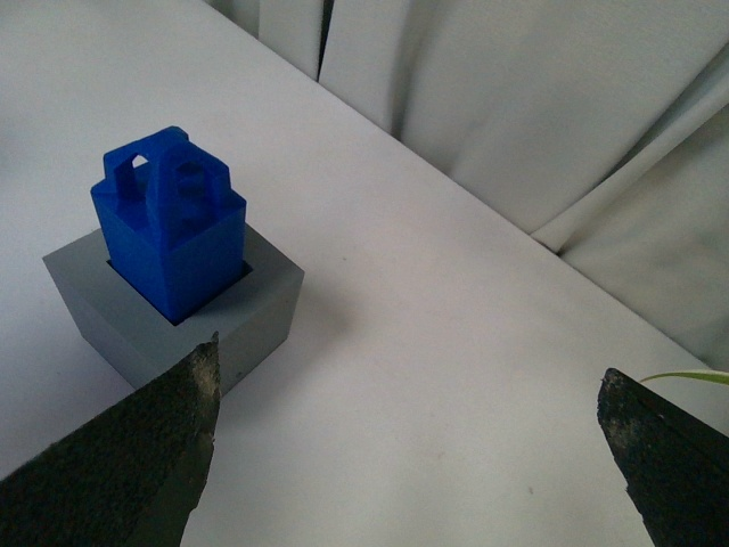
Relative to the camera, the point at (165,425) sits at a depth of 7.6 centimeters.
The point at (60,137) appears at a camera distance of 36.6 centimeters.
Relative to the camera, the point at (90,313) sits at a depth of 21.8 centimeters.
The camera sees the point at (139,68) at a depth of 44.9 centimeters.
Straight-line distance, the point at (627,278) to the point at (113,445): 45.5 centimeters.
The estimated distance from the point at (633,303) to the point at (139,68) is 53.7 centimeters.
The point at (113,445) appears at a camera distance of 6.8 centimeters.
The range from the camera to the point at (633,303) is 43.3 centimeters.
